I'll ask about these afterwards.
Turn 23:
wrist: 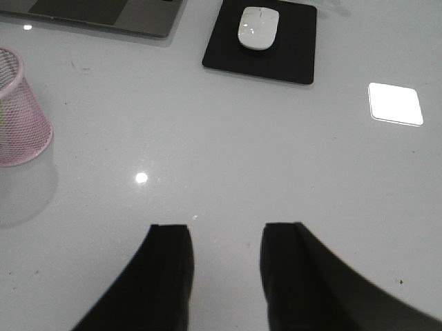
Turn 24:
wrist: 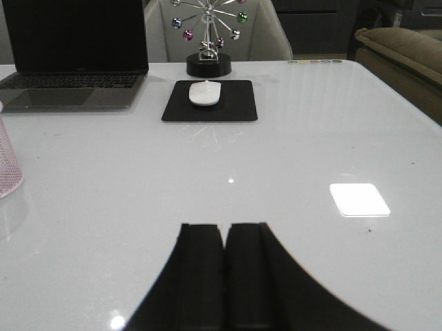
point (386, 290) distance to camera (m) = 0.285
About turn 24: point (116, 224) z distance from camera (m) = 0.358
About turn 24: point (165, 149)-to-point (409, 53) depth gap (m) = 0.774
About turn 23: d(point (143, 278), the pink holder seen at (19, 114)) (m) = 0.329
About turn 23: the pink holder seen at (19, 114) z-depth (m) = 0.345
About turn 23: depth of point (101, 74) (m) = 0.476
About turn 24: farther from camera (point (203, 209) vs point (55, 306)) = point (203, 209)
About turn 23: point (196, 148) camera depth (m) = 0.411
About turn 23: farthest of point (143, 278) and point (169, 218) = point (169, 218)
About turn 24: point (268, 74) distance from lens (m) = 0.787
